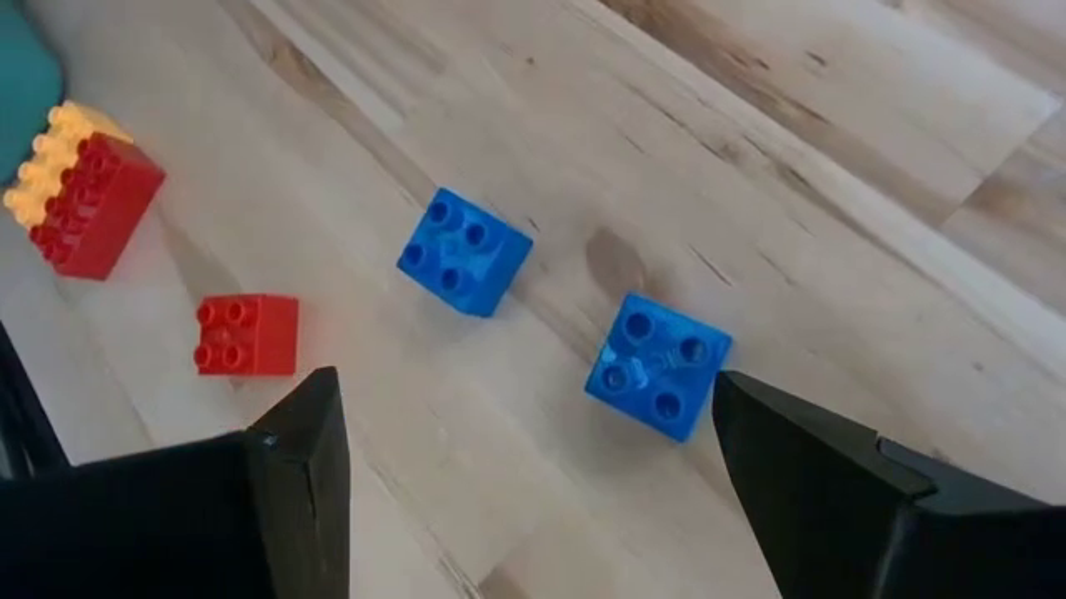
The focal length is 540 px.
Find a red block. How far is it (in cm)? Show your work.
Pixel: (245, 348)
Edge pixels: (245, 295), (245, 375)
Size in the image = 375 - 295 = 80 px
Real size: about 3.1 cm
Distance from the camera = focal length * real size / size in the image = 540 * 3.1 / 80 = 20.9 cm
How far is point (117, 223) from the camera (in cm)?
26.0
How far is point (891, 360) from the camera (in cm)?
14.7
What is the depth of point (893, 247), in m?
0.150
